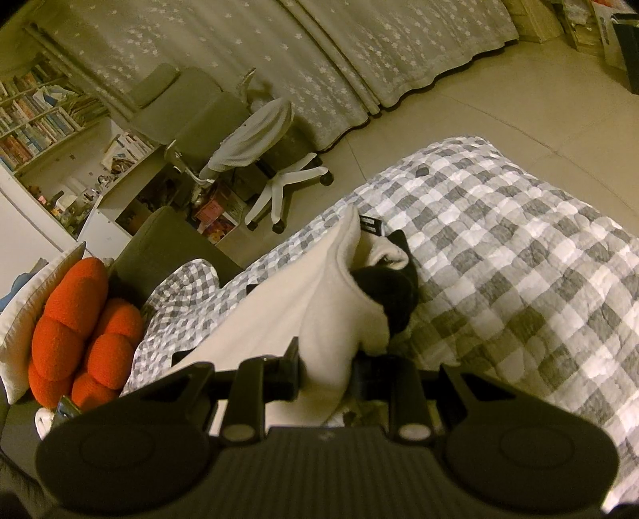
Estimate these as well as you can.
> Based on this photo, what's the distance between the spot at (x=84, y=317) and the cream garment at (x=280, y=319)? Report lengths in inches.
~20.8 inches
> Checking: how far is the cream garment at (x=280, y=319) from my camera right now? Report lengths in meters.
~0.207 meters
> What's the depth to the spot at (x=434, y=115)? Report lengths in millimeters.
~1214 millimeters
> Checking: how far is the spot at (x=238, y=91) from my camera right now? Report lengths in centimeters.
~138.6 centimeters
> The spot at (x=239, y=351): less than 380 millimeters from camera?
yes
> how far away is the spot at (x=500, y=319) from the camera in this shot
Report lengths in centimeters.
~14.5 centimeters
